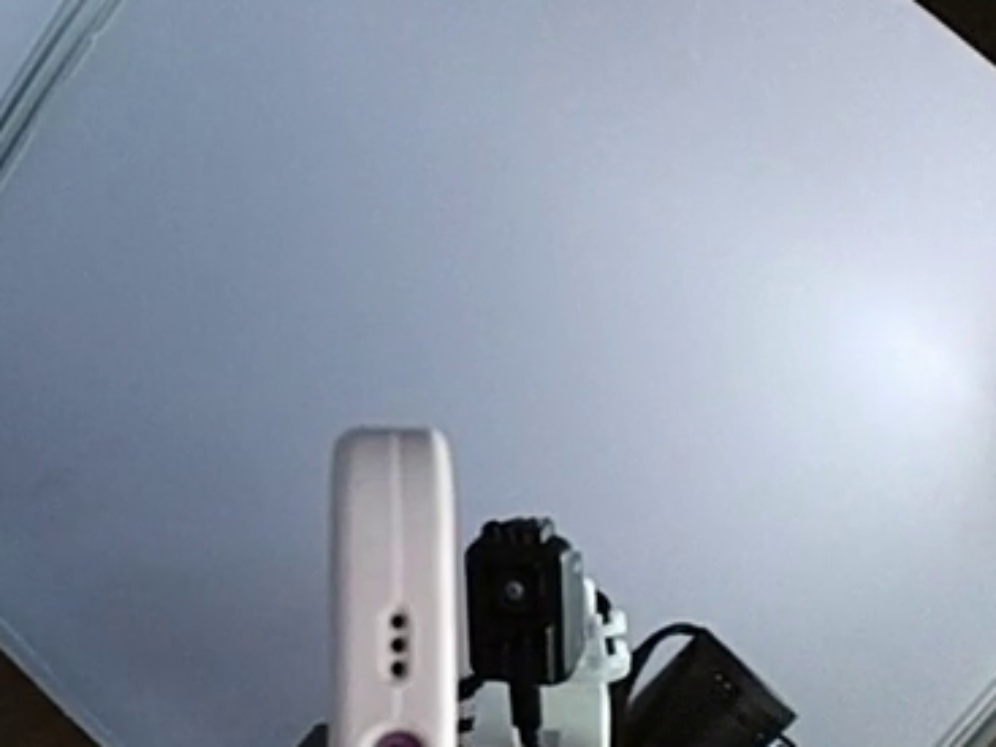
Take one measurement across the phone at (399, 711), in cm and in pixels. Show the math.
True span ≈ 1.1 cm
Edges: (332, 710), (457, 712)
Span in pixels = √((457 - 332)² + (712 - 710)²) = 125 px
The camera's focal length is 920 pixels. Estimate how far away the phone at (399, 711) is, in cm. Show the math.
Distance = focal length × true span / span in pixels = 920 × 1.1 / 125 = 8.1 cm
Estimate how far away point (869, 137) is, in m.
0.642
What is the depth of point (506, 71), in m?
0.719
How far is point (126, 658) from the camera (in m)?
0.821
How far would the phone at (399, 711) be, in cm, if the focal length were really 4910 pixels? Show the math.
Distance = focal length × true span / span in pixels = 4910 × 1.1 / 125 = 43.2 cm
